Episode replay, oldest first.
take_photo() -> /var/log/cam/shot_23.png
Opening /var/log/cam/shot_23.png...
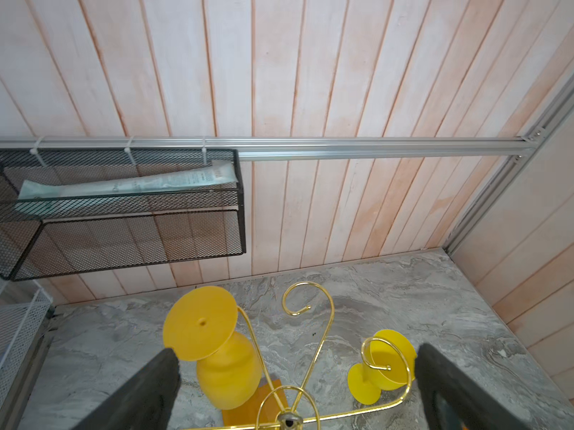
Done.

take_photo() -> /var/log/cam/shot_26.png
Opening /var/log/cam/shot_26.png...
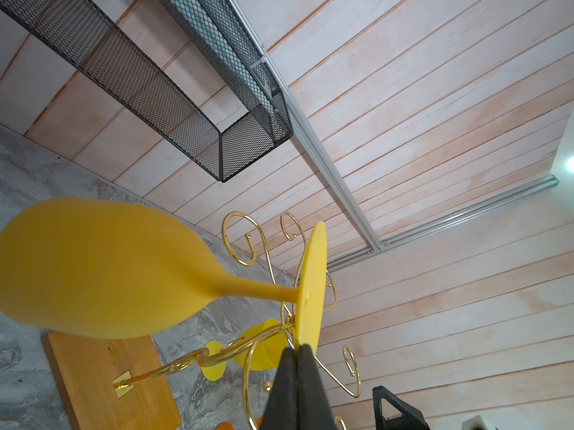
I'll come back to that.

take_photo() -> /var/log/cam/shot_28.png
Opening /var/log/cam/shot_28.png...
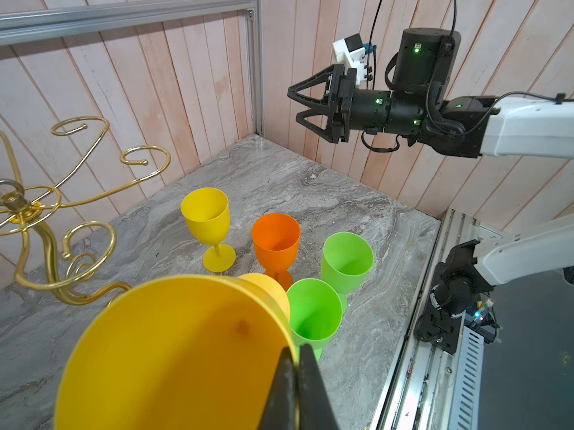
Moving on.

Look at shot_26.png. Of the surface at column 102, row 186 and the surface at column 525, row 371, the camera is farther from the surface at column 525, row 371.
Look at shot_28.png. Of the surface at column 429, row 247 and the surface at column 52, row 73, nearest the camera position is the surface at column 52, row 73.
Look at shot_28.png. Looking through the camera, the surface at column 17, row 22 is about 38.5cm away.
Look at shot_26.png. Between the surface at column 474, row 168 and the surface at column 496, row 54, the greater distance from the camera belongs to the surface at column 474, row 168.
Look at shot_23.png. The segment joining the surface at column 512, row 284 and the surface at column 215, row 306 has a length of 82.6cm.
